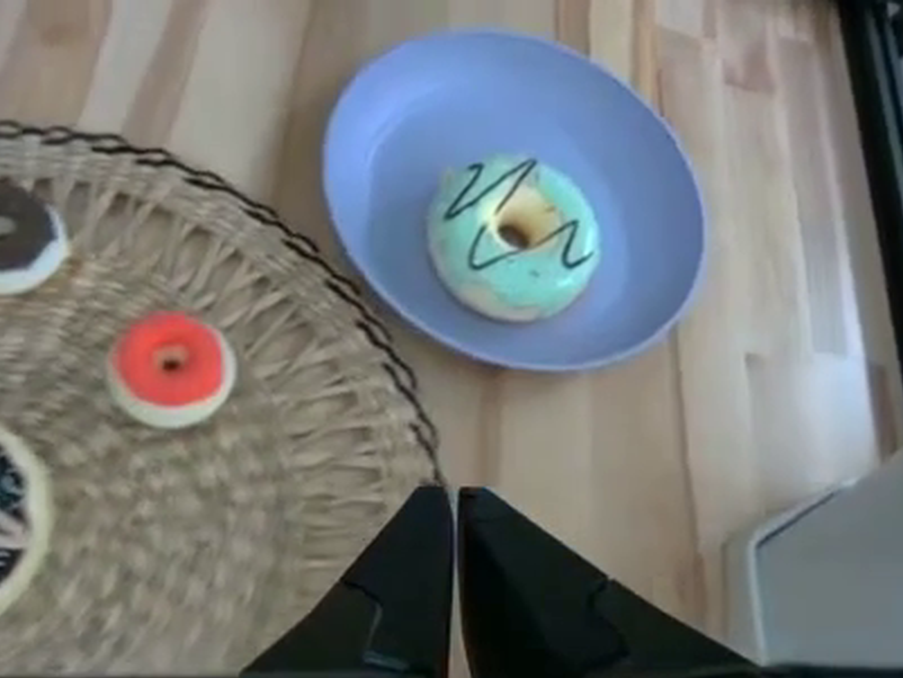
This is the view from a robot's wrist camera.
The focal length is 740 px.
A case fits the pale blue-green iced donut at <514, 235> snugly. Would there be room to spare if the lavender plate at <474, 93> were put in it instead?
no
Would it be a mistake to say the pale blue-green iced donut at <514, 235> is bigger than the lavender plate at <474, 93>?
yes
